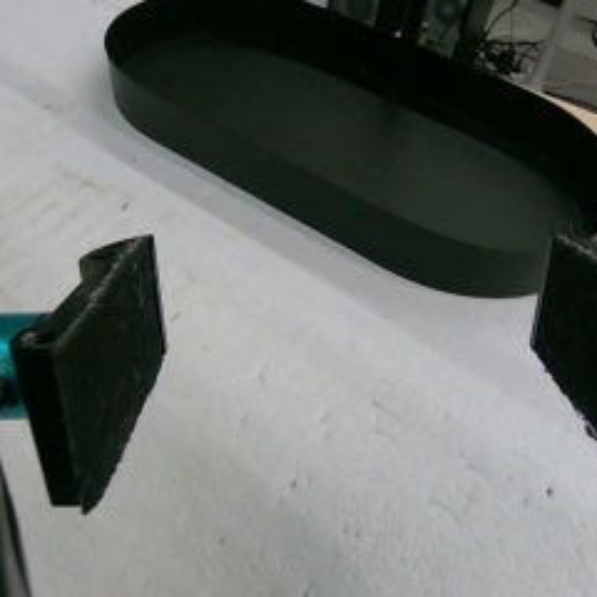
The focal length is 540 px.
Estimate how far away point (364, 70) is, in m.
0.358
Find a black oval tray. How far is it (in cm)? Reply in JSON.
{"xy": [384, 143], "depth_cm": 31.4}
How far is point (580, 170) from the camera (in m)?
0.298
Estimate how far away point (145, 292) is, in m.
0.106
